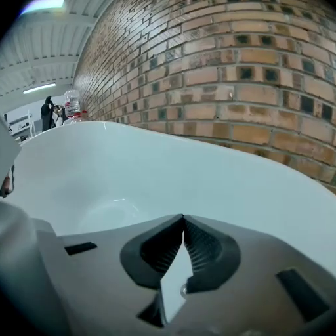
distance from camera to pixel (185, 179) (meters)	0.34
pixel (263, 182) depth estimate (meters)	0.17
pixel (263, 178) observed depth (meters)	0.17
